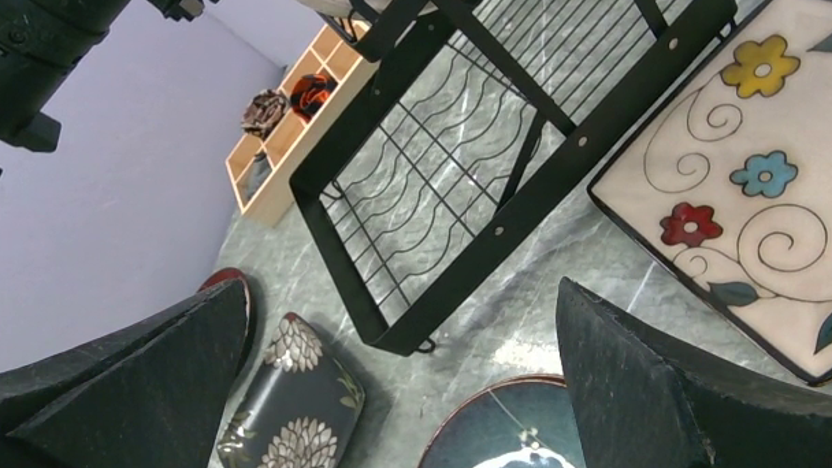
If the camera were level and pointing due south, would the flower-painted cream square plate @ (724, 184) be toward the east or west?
West.
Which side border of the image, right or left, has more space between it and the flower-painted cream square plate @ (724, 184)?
Left.
